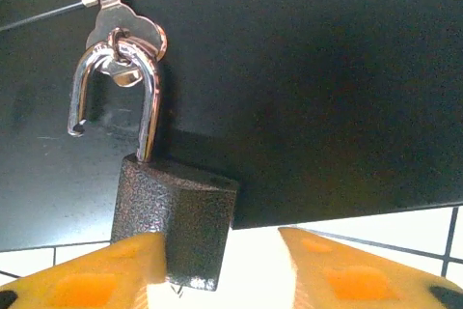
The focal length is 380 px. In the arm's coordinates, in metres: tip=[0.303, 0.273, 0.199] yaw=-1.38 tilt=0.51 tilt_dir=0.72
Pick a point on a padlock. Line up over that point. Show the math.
Padlock: at (178, 201)
Spot straight below the gripper: (218, 250)
Offset right in the image ≈ -0.009 m
Offset up in the image ≈ 0.013 m
Image right, in the arm's axes = (cos(yaw), sin(yaw)) = (cos(-1.38), sin(-1.38)) = (0.190, -0.982)
Image up, in the arm's axes = (-sin(yaw), cos(yaw)) = (0.982, 0.190)
Move = offset right * image right + offset up * image up = -0.009 * (0.190, -0.982) + 0.013 * (0.982, 0.190) = (0.011, 0.011) m
New position = tip + move = (0.303, 0.273) + (0.011, 0.011) = (0.314, 0.284) m
Length of the move = sqrt(0.011^2 + 0.011^2) = 0.016 m
Already lined up (within 0.02 m)? 0.016 < 0.02, so yes
